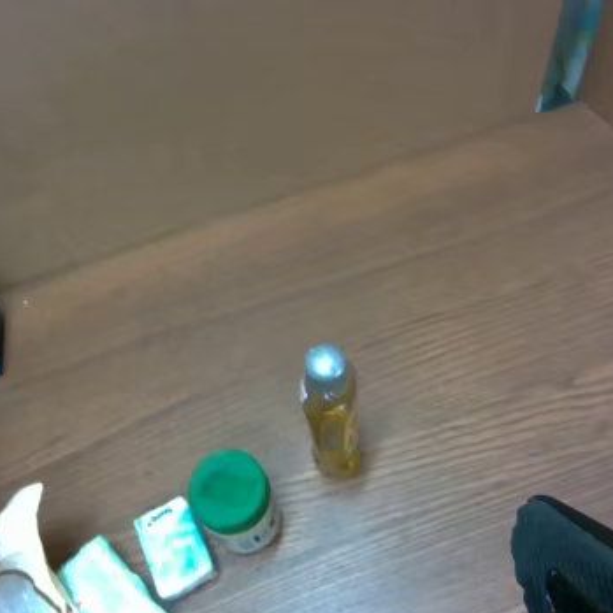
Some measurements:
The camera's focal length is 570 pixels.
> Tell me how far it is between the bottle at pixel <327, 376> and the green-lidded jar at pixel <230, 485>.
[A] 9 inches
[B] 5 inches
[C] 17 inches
[B] 5 inches
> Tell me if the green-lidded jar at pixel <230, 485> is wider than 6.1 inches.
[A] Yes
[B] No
[B] No
